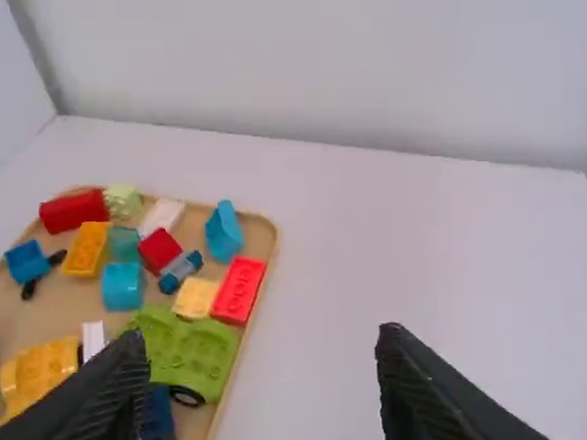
Relative to the gripper's current aim, how far over and up or down is the yellow-orange block at (42,369)? In cm, please.
16.6 cm left and 18.5 cm down in the gripper frame.

quick check: the pale yellow block at (196,297) left or right of the tool tip
That's left.

How much does the wrist need to advance for the fingertips to be even with the white block at (91,337)? In cm, please.
Estimated 16.8 cm.

Would you say the tan tray at (53,309) is less than 30 cm from the gripper's fingertips? Answer yes or no.
No

So is the white block at (91,337) left of the fingers, or right of them?
I'd say left.

Sideways adjustment for the flat red block at (238,289)? In cm, please.
2.1 cm left.

Is the yellow-orange block at (42,369) still farther away than 7 cm along the line the tool tip is pointing? Answer yes or no.
Yes

